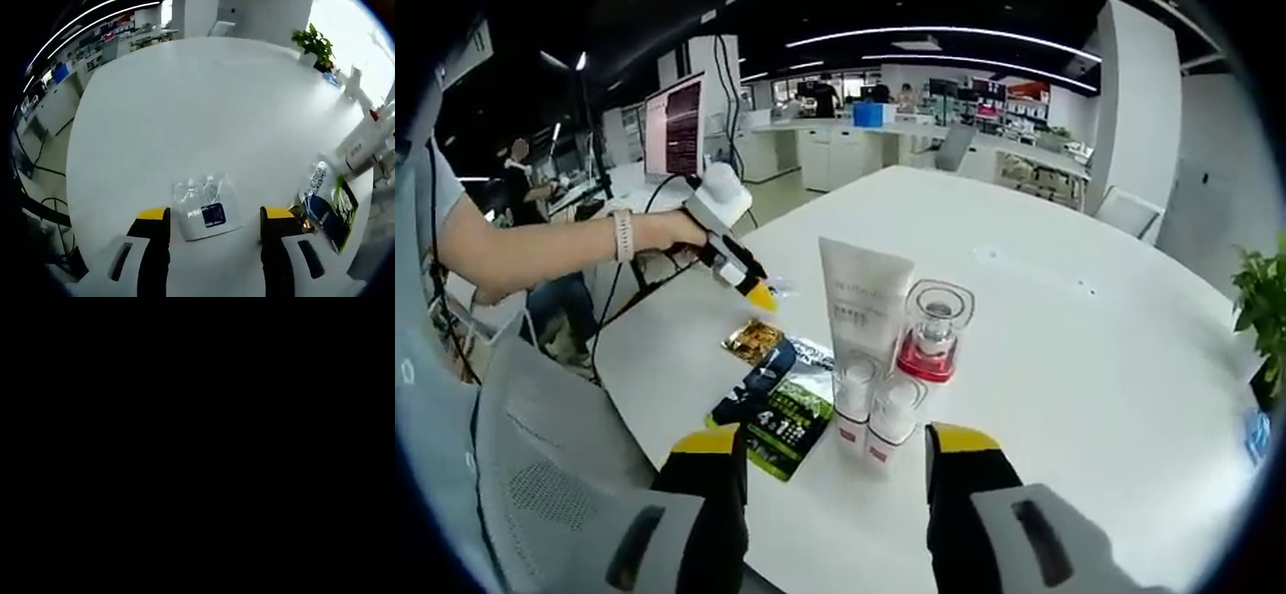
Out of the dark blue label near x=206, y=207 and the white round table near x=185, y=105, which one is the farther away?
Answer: the white round table
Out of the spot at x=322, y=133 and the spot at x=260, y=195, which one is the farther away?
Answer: the spot at x=322, y=133
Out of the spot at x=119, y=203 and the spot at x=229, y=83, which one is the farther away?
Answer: the spot at x=229, y=83
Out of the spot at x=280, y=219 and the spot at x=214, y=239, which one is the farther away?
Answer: the spot at x=214, y=239
